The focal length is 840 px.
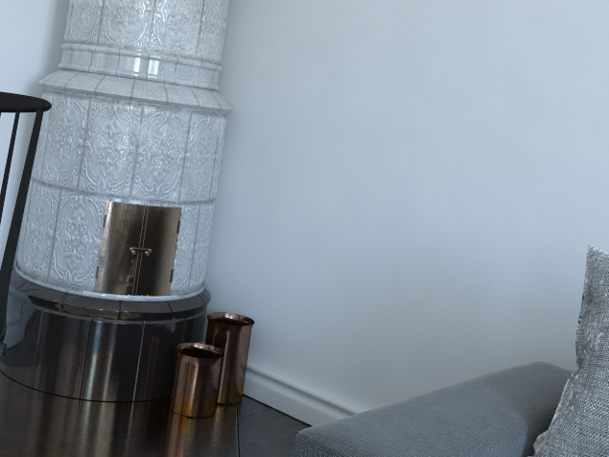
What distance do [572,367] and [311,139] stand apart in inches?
44.8

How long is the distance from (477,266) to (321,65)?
0.90 m

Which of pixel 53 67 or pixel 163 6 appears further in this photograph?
pixel 53 67

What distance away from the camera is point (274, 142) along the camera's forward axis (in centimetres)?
317

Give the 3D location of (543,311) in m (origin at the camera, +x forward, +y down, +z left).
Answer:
(2.54, 0.23, -0.68)

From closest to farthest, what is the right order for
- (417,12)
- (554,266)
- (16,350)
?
(554,266), (417,12), (16,350)

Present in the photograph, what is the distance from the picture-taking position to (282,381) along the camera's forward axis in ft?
10.3

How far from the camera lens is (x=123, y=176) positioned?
2.87 m

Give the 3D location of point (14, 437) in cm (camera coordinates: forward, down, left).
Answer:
(256, 60, 85)

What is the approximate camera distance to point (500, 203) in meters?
2.61

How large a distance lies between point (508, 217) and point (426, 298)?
38cm

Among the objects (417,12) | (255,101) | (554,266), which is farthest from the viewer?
(255,101)

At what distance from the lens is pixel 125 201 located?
9.45ft

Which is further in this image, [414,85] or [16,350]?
[16,350]

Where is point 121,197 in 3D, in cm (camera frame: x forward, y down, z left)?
(288, -10, 62)

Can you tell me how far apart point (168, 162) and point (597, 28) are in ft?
4.75

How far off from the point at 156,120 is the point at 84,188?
1.11 feet

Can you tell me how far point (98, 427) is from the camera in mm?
2734

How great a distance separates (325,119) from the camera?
302 cm

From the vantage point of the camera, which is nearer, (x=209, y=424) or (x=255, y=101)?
(x=209, y=424)

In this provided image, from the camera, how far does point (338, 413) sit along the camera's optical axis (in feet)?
9.83

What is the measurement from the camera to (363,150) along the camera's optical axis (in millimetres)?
2919

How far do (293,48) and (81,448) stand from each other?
1.53 m
